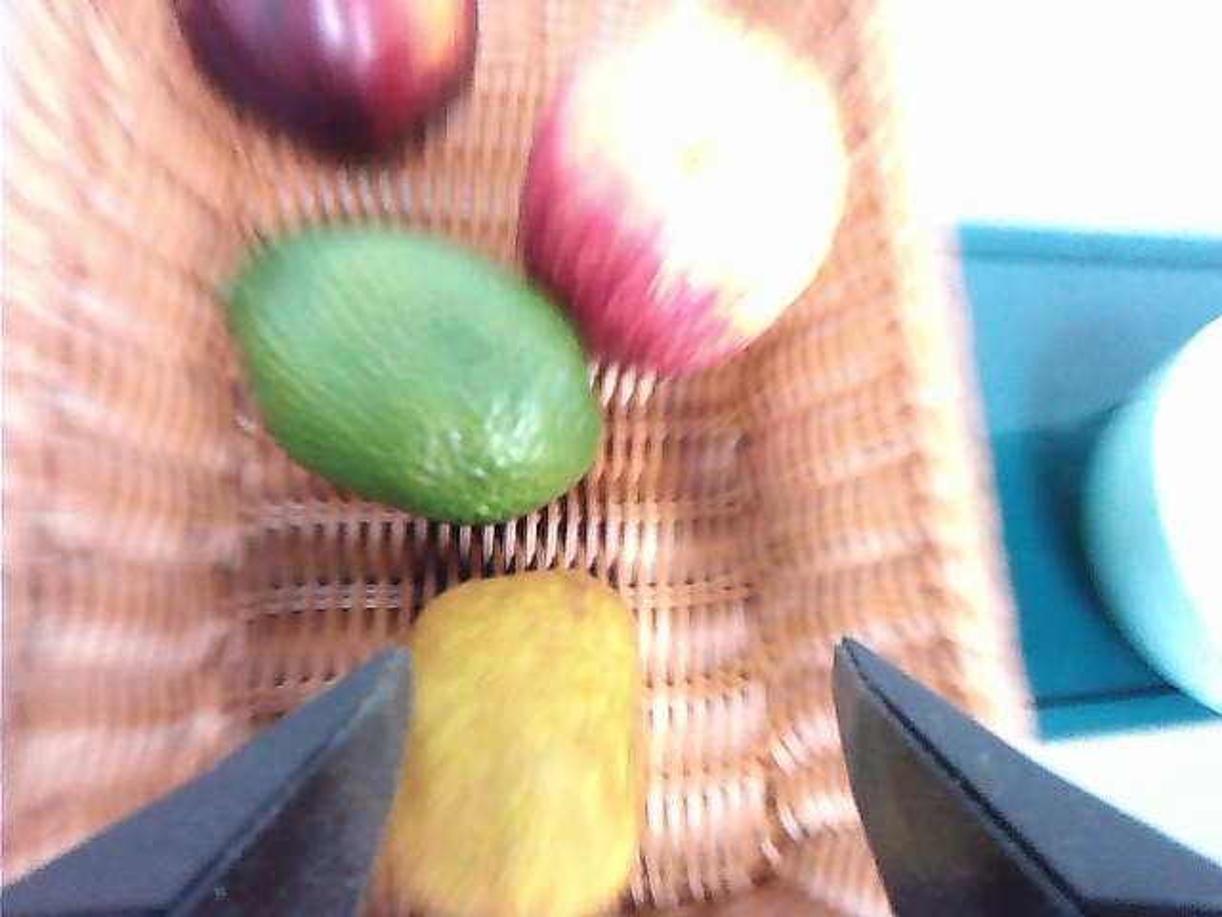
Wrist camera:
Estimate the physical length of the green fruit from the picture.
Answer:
About 0.085 meters, I think.
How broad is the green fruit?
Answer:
It measures about 0.058 meters.
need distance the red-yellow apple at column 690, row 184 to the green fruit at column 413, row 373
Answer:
0.069 meters
